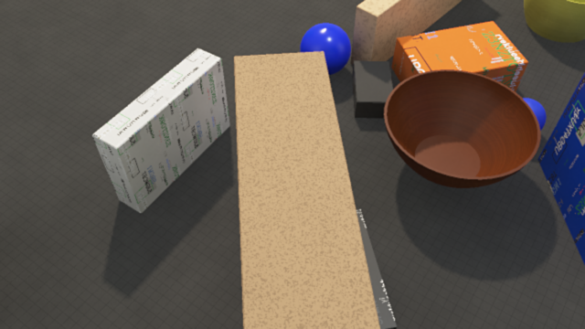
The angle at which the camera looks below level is 50 degrees.
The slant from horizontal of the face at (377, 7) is 0 degrees.
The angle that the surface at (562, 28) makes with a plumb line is 17 degrees.
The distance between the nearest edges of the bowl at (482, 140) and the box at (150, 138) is 154 mm.
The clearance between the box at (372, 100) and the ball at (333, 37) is 6 mm.
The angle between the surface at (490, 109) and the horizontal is 58 degrees.
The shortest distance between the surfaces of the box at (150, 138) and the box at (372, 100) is 132 mm.
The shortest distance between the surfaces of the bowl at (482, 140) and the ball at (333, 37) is 91 mm.
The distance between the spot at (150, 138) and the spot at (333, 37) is 232 mm.
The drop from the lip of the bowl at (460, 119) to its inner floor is 54 mm.
